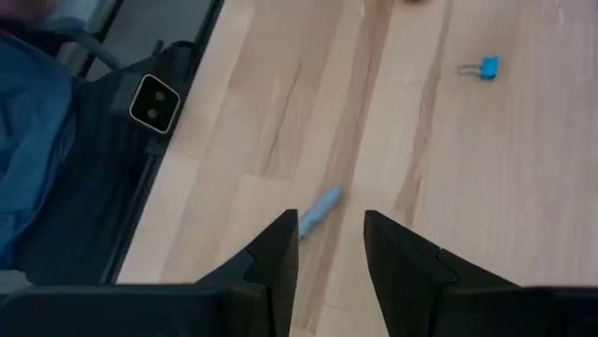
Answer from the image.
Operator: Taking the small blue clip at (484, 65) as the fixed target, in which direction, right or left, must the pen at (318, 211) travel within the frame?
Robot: Right
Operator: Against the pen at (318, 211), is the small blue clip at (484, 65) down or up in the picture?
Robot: Up
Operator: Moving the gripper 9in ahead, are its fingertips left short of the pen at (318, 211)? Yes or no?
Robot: No
